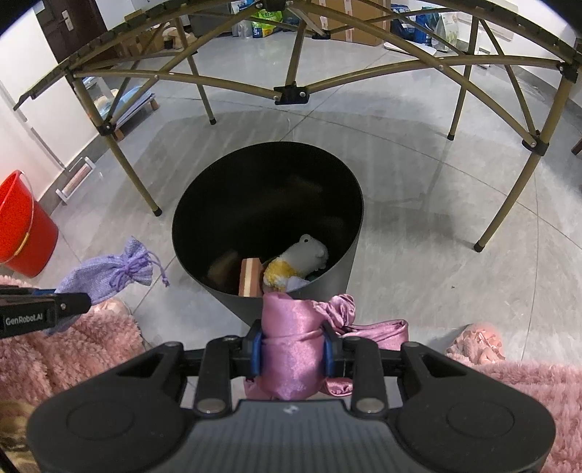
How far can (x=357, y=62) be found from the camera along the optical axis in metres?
1.078

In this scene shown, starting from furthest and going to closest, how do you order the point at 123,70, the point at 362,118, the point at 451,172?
1. the point at 362,118
2. the point at 451,172
3. the point at 123,70

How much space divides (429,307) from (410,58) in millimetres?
1458

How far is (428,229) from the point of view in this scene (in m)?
0.577

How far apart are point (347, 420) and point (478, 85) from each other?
1671mm

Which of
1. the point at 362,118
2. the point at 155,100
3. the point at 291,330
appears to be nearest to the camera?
the point at 291,330

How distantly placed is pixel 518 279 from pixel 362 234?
421 mm

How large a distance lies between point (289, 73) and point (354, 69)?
3.158 ft

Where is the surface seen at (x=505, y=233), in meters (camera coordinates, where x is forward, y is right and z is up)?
(0.546, 0.557, 0.076)

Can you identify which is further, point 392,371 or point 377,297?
point 377,297

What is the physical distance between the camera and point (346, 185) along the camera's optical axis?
32.1 cm

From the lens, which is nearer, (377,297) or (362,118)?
(377,297)

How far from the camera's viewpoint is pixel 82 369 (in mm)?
270

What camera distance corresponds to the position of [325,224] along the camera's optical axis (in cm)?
44.4

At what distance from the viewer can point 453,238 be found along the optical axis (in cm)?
55.9

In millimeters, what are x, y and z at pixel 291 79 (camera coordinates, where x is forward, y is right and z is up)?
(350, -2, 285)

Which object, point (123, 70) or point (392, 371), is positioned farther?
point (123, 70)

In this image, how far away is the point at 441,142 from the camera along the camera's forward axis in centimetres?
72.0

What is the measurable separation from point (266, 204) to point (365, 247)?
0.251 m

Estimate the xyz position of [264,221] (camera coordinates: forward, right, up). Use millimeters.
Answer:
(474, -50, 72)

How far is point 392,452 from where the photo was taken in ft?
0.131

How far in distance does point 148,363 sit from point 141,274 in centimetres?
18.1

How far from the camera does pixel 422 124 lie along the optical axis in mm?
769
